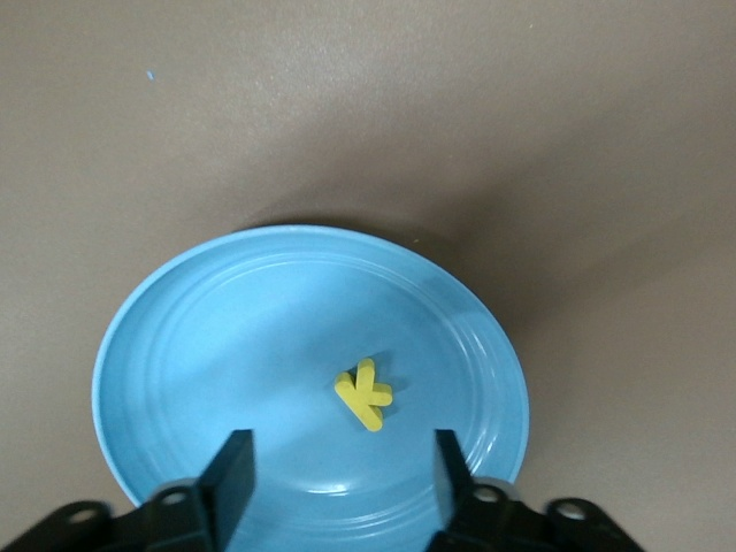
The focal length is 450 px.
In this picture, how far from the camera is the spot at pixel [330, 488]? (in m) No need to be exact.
Approximately 0.23 m
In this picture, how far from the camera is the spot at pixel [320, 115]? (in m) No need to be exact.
Approximately 0.18 m
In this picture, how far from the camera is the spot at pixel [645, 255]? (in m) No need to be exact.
Approximately 0.20 m
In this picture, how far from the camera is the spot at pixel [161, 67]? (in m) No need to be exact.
Approximately 0.18 m
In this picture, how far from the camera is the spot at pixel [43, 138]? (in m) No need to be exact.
Approximately 0.19 m
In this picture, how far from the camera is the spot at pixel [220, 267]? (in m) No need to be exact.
Approximately 0.19 m
